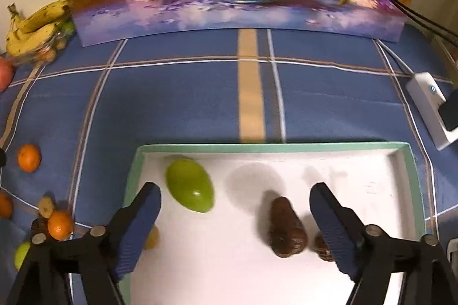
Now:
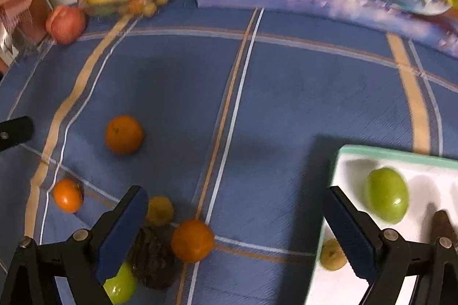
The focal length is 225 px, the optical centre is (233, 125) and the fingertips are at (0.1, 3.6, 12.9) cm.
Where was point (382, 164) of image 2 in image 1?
[188, 158]
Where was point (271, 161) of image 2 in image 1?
[110, 164]
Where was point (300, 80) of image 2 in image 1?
[136, 95]
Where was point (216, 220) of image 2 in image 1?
[78, 211]
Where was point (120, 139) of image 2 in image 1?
[25, 160]
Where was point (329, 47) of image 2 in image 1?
[170, 59]
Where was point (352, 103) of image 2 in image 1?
[177, 105]
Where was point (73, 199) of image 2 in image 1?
[8, 210]
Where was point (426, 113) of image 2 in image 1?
[261, 99]
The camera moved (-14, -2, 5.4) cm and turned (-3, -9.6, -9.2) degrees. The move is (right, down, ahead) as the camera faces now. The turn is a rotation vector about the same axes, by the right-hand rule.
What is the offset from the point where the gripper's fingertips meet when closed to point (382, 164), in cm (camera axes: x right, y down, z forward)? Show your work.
In image 1: (188, 158)
Lens distortion: too large to triangulate
Depth ≈ 17.0 cm
Right of the camera ≈ 13.6 cm
Down from the camera ≈ 3.6 cm
From the fingertips = (right, down, depth) - fingertips = (13.6, 3.6, 17.0) - (0.1, 3.6, 12.9) = (13.5, 0.0, 4.1) cm
If I closed now, would that point be between the fingertips? no
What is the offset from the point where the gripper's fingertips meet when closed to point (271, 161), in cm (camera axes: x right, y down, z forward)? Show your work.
In image 1: (110, 164)
Lens distortion: too large to triangulate
Depth ≈ 19.3 cm
Right of the camera = (x - centre x) * depth / focal length = (271 - 233) * 19.3 / 225 = 3.3 cm
Down from the camera = (y - centre y) * depth / focal length = (161 - 125) * 19.3 / 225 = 3.1 cm
From the fingertips = (right, down, depth) - fingertips = (3.3, 3.1, 19.3) - (0.1, 3.6, 12.9) = (3.2, -0.5, 6.4) cm
If I closed now, would that point be between the fingertips? no
